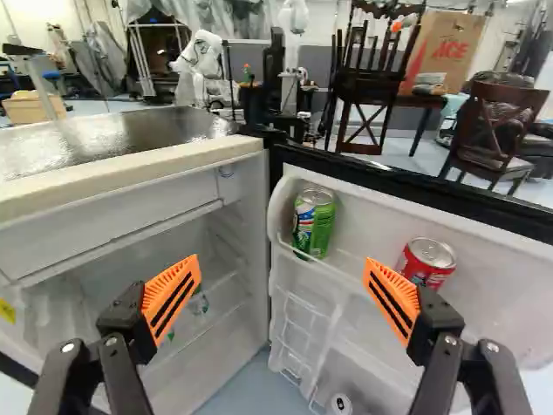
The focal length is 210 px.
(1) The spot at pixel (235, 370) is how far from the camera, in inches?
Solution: 26.9 inches
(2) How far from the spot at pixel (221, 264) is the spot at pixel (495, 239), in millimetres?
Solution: 732 millimetres
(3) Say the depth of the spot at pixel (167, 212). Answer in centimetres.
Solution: 40.4 centimetres
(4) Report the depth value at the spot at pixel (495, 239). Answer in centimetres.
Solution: 22.1 centimetres
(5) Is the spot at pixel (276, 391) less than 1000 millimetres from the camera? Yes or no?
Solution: Yes
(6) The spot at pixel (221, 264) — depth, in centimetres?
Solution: 77.0 centimetres
